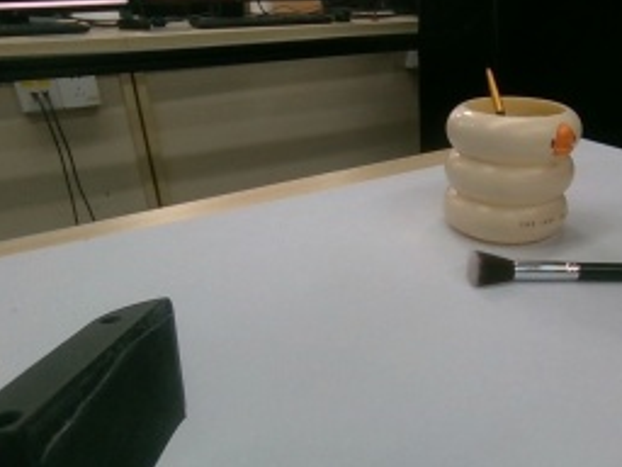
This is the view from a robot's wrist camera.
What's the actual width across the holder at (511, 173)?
About 9.7 centimeters.
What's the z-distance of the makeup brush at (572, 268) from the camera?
About 36.6 centimeters.
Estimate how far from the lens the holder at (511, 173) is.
About 38.8 centimeters.
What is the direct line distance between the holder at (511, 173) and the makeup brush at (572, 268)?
About 8.2 centimeters.
